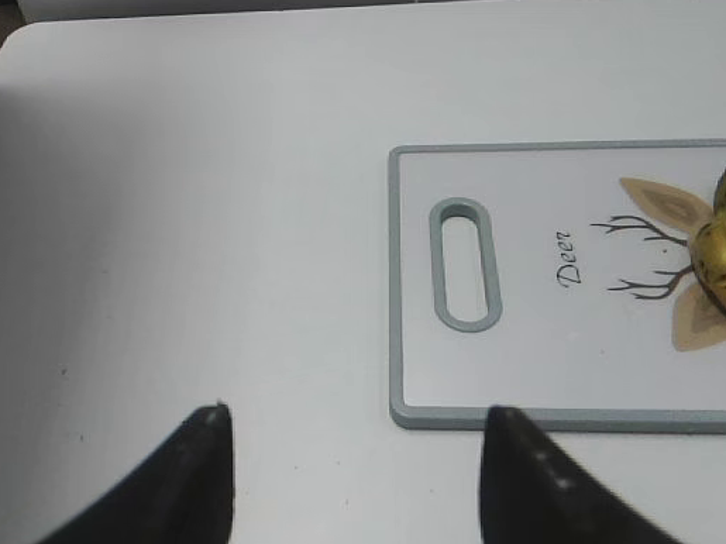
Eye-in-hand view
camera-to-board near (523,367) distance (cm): 39
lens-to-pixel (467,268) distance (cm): 44
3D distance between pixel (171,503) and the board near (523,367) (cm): 33
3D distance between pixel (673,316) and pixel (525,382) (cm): 10
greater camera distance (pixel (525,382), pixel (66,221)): pixel (66,221)
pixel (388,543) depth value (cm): 34
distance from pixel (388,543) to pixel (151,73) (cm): 45
